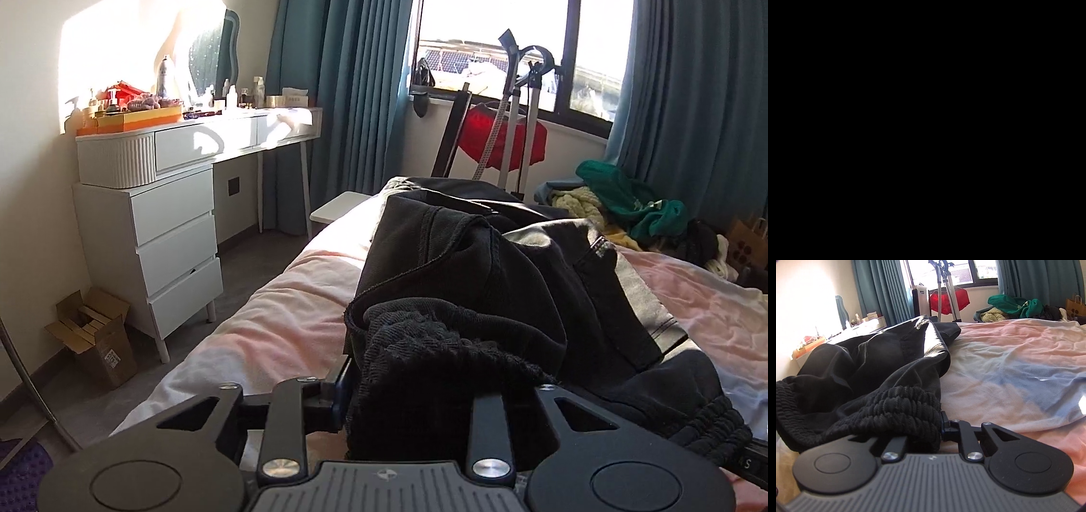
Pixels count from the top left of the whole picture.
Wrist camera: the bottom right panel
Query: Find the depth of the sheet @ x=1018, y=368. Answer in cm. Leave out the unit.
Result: 26.7
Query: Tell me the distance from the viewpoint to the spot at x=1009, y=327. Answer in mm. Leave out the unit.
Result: 458
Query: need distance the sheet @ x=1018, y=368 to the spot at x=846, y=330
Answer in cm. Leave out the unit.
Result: 147.4
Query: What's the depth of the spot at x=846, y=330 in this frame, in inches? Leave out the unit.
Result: 46.7
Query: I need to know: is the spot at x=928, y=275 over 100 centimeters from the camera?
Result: Yep
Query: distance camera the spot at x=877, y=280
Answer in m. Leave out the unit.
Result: 1.479
